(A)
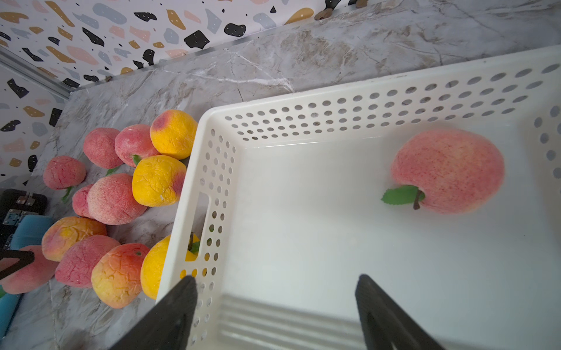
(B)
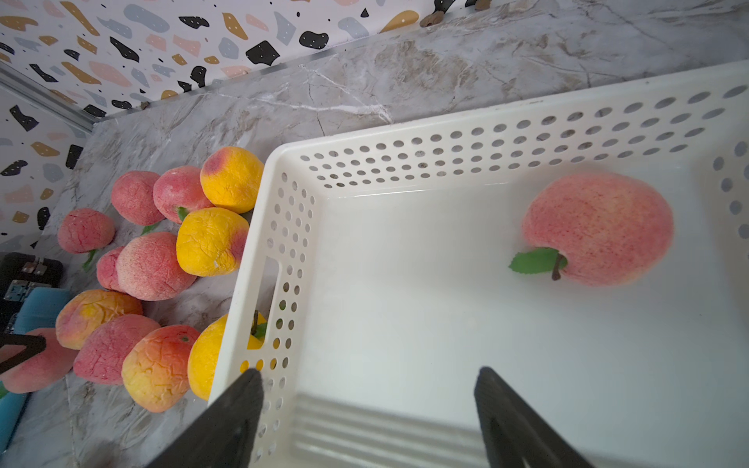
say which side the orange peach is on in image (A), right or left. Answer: Left.
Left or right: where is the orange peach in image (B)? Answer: Left.
